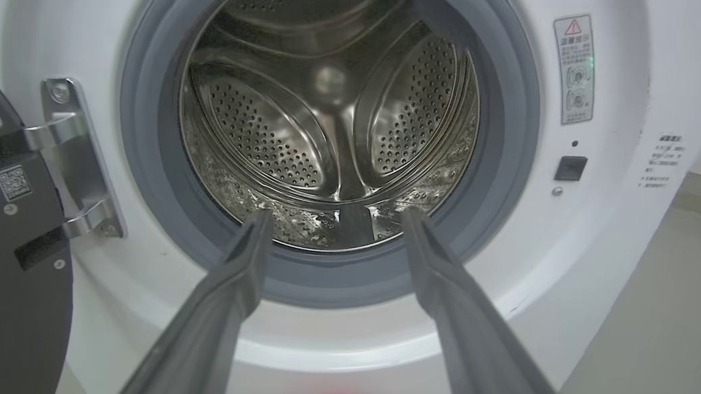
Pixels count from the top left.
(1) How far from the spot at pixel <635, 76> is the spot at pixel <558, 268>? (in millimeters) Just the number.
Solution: 179
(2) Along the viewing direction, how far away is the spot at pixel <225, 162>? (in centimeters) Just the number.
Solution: 65.5
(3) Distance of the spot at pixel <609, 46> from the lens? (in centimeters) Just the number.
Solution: 23.9
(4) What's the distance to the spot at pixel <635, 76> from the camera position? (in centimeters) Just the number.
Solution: 24.1
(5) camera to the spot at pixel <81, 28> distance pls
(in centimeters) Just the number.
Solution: 22.4
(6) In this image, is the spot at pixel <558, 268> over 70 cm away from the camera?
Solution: no
